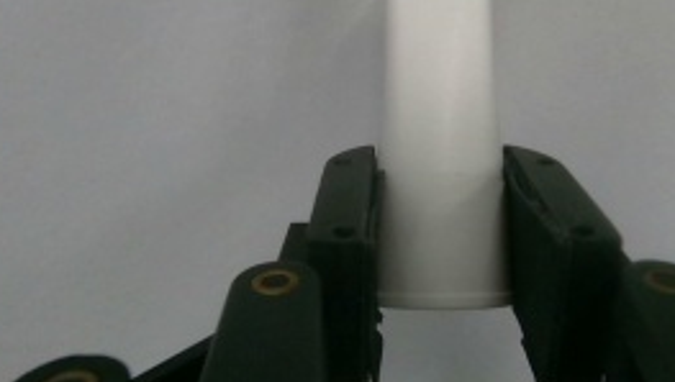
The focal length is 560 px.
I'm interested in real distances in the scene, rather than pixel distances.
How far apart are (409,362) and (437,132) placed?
7.3 centimetres

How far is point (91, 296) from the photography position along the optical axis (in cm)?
13.3

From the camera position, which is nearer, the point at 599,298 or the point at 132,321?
the point at 599,298

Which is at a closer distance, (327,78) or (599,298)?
(599,298)

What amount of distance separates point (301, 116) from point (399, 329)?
0.06 m

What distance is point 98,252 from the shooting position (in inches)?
5.31

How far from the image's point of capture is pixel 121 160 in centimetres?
13.8

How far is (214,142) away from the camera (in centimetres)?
14.0

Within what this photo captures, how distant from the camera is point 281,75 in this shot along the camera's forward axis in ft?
0.47

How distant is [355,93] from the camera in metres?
0.14

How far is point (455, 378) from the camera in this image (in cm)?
13.5

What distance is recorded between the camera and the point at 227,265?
0.14 meters

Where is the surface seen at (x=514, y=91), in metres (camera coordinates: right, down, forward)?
(0.048, -0.027, 0.146)

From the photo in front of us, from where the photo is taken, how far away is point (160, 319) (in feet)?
0.44

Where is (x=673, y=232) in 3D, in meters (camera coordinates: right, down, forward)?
(0.090, 0.011, 0.142)

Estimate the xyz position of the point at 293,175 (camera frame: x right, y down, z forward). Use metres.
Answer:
(-0.011, -0.004, 0.140)

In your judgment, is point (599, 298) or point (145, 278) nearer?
point (599, 298)

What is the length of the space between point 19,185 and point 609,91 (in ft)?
0.50

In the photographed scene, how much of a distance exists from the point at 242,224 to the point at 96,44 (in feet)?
0.19

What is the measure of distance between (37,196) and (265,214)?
0.05 metres

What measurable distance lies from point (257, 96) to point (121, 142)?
34 millimetres
